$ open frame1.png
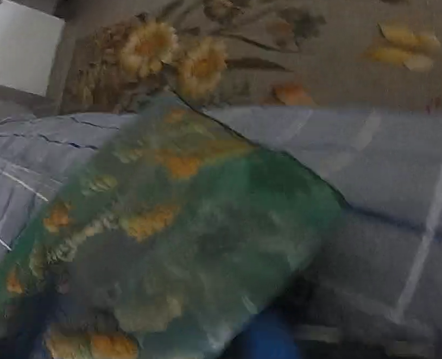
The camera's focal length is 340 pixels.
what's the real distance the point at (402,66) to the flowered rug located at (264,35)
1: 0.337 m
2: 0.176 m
1: 0.337 m
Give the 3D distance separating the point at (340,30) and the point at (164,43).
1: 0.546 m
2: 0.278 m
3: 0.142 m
1: 0.546 m
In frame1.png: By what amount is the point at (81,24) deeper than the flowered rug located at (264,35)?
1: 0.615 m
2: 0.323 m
1: 0.615 m
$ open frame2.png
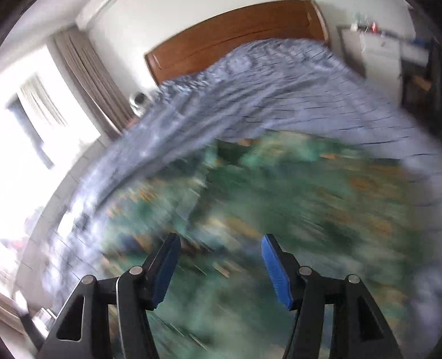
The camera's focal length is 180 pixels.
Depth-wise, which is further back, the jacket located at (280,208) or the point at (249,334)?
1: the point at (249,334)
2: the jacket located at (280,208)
2: the jacket located at (280,208)
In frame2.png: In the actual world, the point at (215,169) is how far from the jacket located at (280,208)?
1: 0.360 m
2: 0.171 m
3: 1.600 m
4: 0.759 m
2: 0.171 m
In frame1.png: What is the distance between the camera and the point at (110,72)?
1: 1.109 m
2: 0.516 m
1: 1.109 m
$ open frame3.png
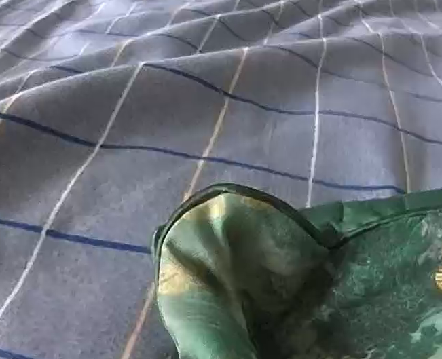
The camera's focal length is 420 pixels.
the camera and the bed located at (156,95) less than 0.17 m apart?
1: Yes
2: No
2: No
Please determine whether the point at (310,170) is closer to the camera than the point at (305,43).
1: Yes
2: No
1: Yes
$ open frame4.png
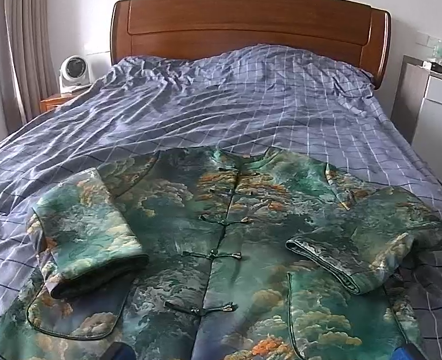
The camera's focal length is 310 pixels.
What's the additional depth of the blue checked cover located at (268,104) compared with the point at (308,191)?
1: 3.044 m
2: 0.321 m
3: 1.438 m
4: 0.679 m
4: 0.679 m
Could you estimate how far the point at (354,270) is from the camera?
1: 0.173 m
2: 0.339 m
2: 0.339 m
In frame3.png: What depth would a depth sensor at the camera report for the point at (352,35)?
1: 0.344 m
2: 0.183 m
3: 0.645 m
1: 0.344 m
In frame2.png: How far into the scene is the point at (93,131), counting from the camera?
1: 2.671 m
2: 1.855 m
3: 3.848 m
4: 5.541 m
2: 1.855 m
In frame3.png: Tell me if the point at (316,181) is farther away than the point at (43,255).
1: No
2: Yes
2: Yes
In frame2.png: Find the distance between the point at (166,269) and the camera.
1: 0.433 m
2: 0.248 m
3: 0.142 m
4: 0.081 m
4: 0.081 m
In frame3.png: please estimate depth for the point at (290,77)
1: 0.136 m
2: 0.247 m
2: 0.247 m
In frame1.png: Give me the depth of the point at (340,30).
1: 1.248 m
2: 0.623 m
2: 0.623 m
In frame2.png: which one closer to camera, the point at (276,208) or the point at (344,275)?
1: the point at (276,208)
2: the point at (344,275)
2: the point at (344,275)
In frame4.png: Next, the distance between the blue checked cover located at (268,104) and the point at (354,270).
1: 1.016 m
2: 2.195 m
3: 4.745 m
1: 1.016 m
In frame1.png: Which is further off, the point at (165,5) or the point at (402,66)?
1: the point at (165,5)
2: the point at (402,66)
1: the point at (165,5)
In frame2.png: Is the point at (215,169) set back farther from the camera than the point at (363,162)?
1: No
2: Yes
2: Yes
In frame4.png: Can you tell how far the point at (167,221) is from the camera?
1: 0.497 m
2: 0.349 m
1: 0.497 m
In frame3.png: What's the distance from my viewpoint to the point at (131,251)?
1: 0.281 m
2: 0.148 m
2: 0.148 m
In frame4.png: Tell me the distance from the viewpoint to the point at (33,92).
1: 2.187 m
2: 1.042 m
1: 2.187 m
